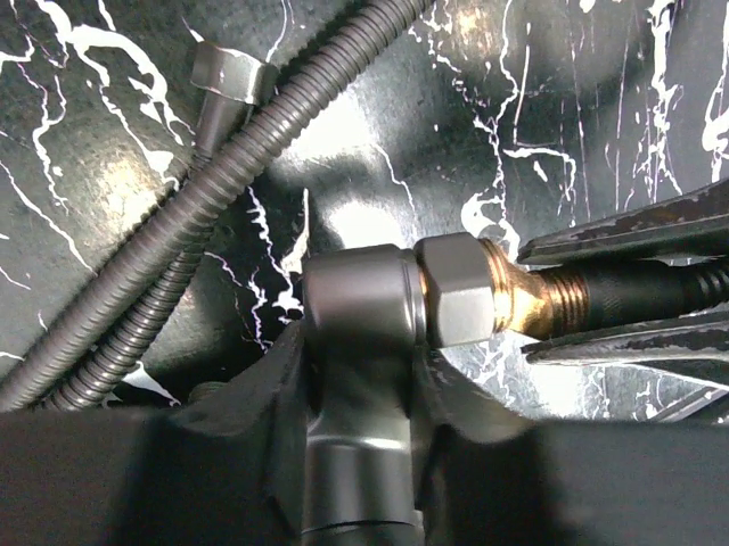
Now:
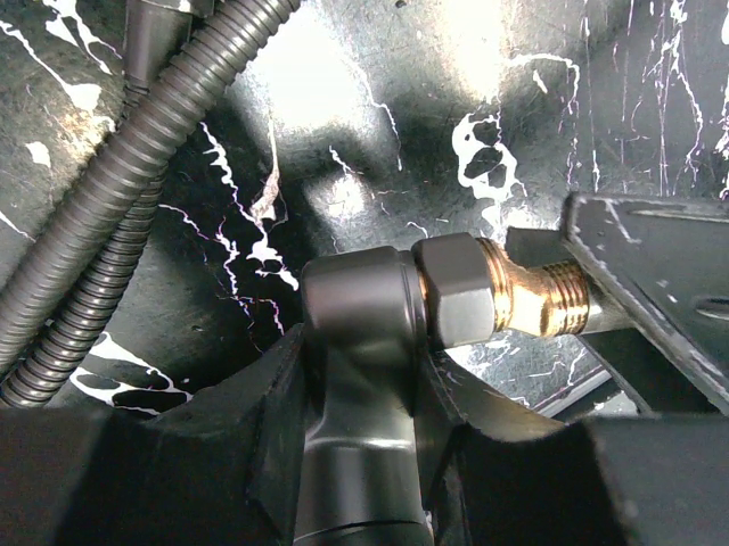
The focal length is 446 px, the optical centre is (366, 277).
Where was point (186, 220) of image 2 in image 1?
[224, 267]
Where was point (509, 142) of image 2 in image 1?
[513, 221]
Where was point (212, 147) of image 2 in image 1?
[255, 207]
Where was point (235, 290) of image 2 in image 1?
[258, 334]
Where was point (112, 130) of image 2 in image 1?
[176, 188]
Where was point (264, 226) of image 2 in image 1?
[291, 279]
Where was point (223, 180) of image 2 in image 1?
[261, 236]
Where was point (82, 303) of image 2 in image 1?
[127, 330]
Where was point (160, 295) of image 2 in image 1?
[192, 332]
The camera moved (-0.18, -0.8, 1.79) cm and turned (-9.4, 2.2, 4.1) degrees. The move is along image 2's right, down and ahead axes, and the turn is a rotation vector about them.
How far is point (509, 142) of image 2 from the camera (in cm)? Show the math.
Same point in image 1: (513, 221)
Lens distortion: small
Without the rotation = (513, 221) rotated by (9.4, -2.2, -4.1) degrees = (492, 135)
Shift in x = 492 − 509 = -17 px
Pixels from centre = 492 − 366 = 126 px
Depth = (focal length × move right − pixels from centre × move ahead) ÷ shift = (446 × (-0.18) − 126 × 1.79) ÷ (-17) = (-80.28 − 225.54) ÷ (-17) = -305.82 ÷ (-17) = 18.0 cm
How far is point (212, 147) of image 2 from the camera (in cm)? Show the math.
Same point in image 1: (255, 207)
Lens distortion: small
Without the rotation = (255, 207) rotated by (9.4, -2.2, -4.1) degrees = (224, 138)
Shift in x = 224 − 212 = 12 px
Pixels from centre = 224 − 366 = -142 px
Depth = (focal length × move right − pixels from centre × move ahead) ÷ shift = (446 × (-0.18) − (-142) × 1.79) ÷ 12 = (-80.28 − (-254.18)) ÷ 12 = 173.9 ÷ 12 = 14.5 cm
